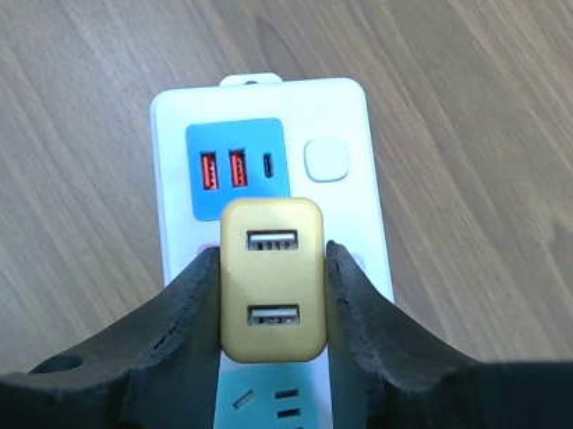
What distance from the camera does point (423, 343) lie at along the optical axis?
0.271 ft

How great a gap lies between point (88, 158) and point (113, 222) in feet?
0.088

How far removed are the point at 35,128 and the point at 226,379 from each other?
0.120m

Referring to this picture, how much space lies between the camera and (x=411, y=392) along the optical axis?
42mm

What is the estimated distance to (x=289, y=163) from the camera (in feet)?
0.638

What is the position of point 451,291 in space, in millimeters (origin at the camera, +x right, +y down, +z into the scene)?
(68, 32, 230)

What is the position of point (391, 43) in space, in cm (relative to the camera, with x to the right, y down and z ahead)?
(4.6, -7.5, 23.7)

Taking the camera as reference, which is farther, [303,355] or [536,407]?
[303,355]

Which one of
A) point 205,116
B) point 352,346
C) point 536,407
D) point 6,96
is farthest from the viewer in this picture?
point 6,96

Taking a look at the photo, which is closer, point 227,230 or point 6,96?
point 227,230

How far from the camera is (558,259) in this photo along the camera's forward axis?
0.238 metres

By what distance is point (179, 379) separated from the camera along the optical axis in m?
0.083

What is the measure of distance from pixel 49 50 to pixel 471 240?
189 millimetres

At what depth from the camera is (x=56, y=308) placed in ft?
0.681

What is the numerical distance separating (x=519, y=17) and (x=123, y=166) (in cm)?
18.8

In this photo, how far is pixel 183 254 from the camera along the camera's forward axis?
7.35 inches

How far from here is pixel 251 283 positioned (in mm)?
134

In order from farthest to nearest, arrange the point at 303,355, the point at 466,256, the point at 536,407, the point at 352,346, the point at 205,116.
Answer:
the point at 466,256, the point at 205,116, the point at 303,355, the point at 352,346, the point at 536,407

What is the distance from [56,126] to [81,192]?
0.092 ft

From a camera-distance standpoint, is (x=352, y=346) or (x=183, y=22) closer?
(x=352, y=346)

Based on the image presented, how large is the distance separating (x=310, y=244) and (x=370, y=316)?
0.044m

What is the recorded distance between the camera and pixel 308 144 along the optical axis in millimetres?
195

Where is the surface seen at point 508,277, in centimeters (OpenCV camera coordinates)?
(9.4, 2.7, 23.4)
